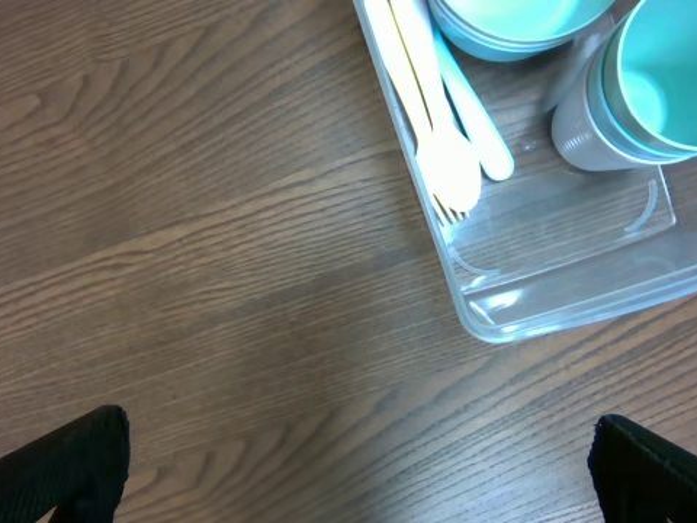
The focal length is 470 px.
### What's the camera-distance offset of pixel (x=635, y=397) beyond pixel (x=29, y=468)?
249 mm

### Estimate depth: pixel (x=449, y=44).
319 mm

### Tell me how far it is between pixel (x=29, y=468) and pixel (x=447, y=361).
285 mm

### What is the distance between the camera and pixel (x=447, y=361)?
327 mm

### distance from camera to pixel (x=314, y=298)?
332 mm

### Can you tell how far pixel (x=446, y=92) is from the camera?
314 mm

### Is the camera more than 500 mm away from pixel (x=437, y=180)? True or false?
false

